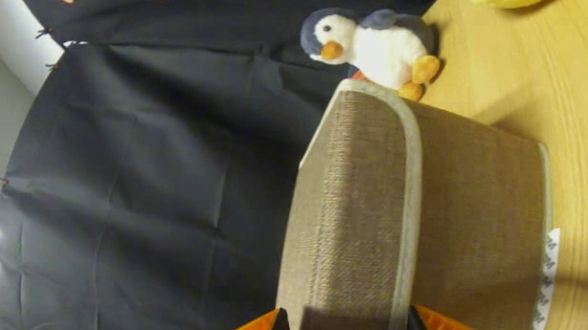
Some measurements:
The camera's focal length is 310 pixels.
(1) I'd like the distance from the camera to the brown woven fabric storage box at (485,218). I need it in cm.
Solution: 17.0 centimetres
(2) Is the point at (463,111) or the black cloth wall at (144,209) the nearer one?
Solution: the point at (463,111)
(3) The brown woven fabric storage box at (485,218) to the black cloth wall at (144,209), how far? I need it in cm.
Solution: 100.8 centimetres
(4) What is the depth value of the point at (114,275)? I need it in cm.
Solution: 87.8 centimetres
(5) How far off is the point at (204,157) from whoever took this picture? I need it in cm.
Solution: 99.9 centimetres
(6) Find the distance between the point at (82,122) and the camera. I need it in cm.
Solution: 103.7 centimetres
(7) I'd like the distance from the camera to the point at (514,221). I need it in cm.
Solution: 17.4 centimetres
